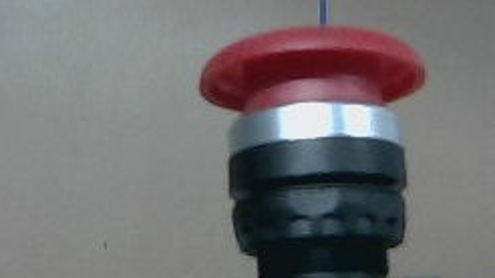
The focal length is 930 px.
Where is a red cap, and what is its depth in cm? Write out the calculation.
Location: (345, 65)
Endpoints: (203, 72), (422, 61)
Size in the image = √((422 - 203)² + (72 - 61)²) = 219 px
Actual size ≈ 4.1 cm
Distance from the camera = focal length · actual size / size in the image = 930 · 4.1 / 219 = 17.4 cm
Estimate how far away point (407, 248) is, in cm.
49.1
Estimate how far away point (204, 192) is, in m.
0.49
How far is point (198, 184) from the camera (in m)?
0.49
